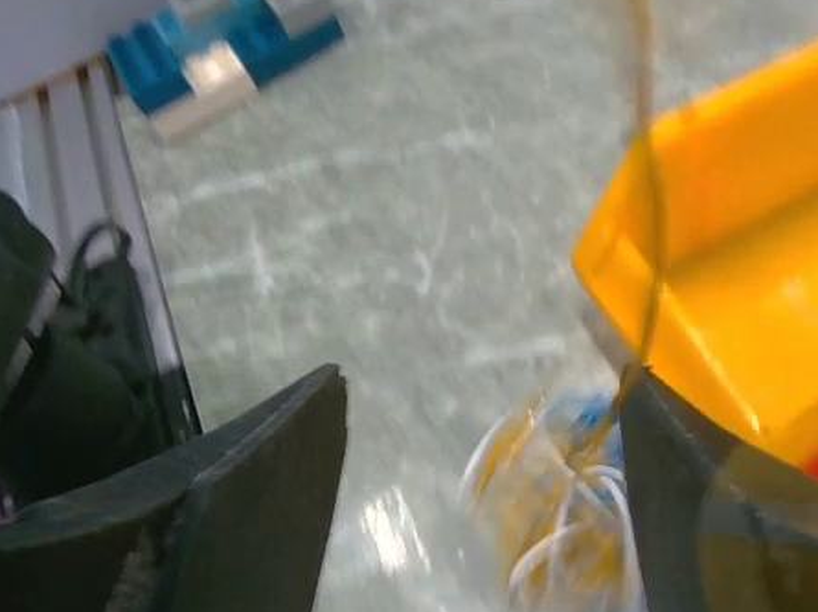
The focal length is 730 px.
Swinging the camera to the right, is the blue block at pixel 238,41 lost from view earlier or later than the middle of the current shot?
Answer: earlier
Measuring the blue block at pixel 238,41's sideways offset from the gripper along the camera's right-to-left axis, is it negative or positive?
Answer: positive
